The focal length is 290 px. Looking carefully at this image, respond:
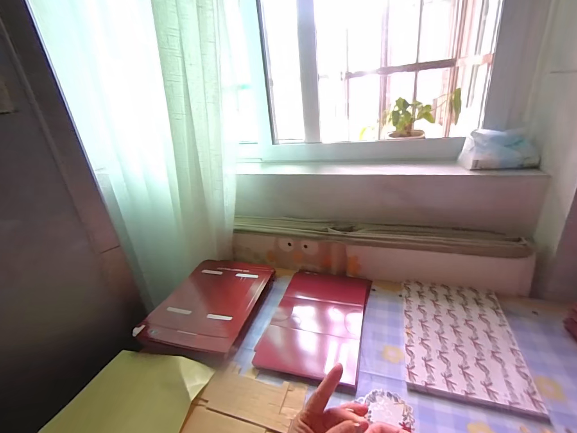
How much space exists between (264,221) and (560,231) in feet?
2.005

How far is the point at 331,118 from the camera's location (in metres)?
1.049

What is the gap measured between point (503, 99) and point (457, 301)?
18.62 inches

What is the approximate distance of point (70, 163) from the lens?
49.4 centimetres

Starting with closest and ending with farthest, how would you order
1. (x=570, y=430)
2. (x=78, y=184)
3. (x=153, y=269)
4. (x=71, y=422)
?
1. (x=570, y=430)
2. (x=71, y=422)
3. (x=78, y=184)
4. (x=153, y=269)

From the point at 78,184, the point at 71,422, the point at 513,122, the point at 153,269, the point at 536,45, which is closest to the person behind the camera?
the point at 71,422

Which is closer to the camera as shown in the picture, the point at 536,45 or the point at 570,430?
the point at 570,430

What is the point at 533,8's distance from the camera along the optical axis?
1.900 ft

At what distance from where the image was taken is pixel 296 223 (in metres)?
0.729

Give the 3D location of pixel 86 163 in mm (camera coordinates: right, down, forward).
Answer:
(-366, -97, 517)

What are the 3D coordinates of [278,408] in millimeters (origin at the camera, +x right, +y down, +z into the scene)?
(-15, 284, 424)

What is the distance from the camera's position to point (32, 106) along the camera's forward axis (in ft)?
1.461

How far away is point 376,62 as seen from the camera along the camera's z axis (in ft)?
3.168

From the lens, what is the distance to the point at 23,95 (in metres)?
0.436

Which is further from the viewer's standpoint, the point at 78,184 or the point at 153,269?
the point at 153,269

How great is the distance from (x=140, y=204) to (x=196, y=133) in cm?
33.6

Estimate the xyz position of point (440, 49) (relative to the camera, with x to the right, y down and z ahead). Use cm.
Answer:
(50.4, -55.3, 94.5)

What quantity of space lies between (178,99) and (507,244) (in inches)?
29.21

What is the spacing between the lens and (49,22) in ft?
2.093

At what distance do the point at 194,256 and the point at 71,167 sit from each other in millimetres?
356

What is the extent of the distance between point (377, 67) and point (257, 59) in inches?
17.46

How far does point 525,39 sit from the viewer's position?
0.604 metres

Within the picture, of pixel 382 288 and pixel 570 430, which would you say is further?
pixel 382 288
